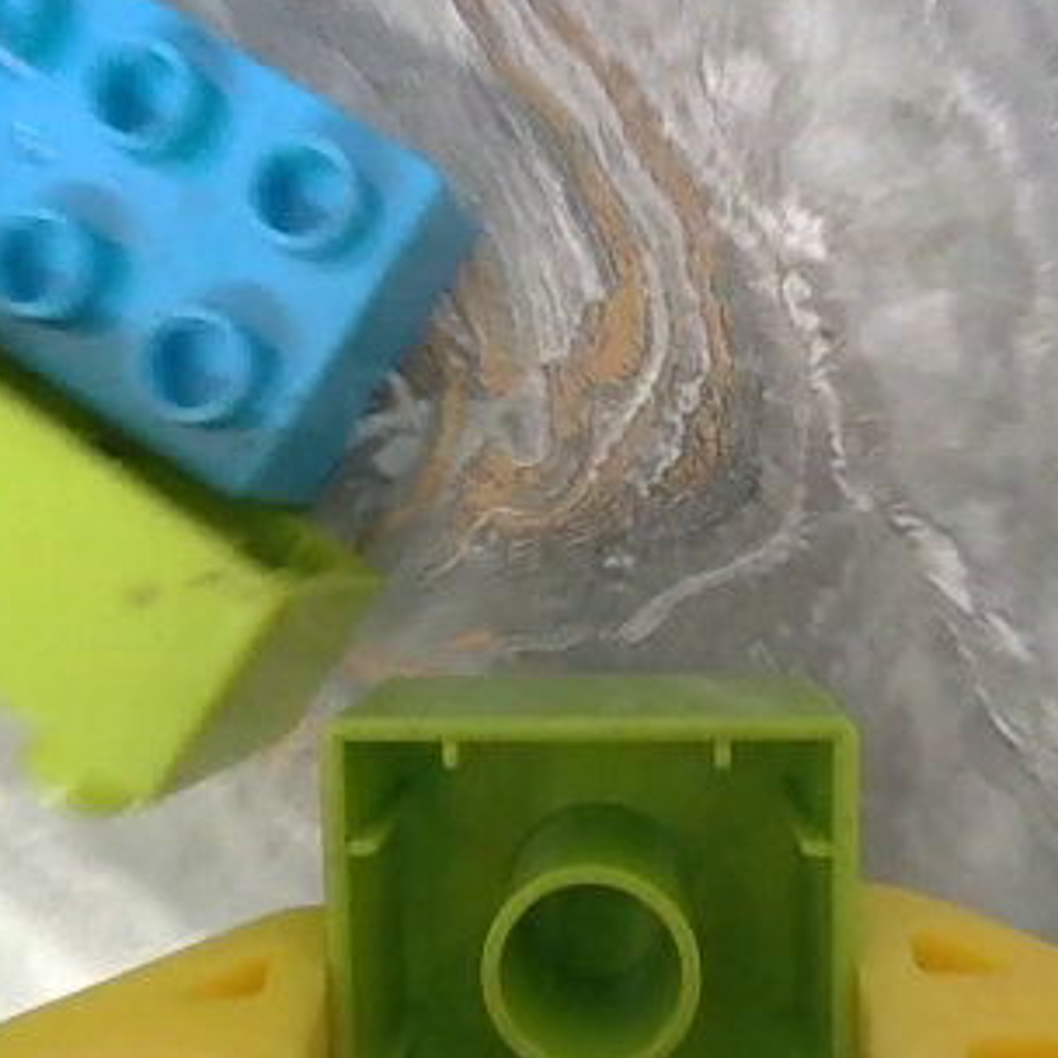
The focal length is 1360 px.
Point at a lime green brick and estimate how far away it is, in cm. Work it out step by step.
Location: (586, 871)
Opposite edges: (332, 965), (850, 965)
Span in the image = 850 - 332 = 518 px
True span ≈ 3.0 cm
Depth = focal length × true span / span in the image = 1360 × 3.0 / 518 = 7.9 cm
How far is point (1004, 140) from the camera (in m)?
0.125
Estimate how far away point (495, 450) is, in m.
0.128
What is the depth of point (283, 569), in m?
0.112
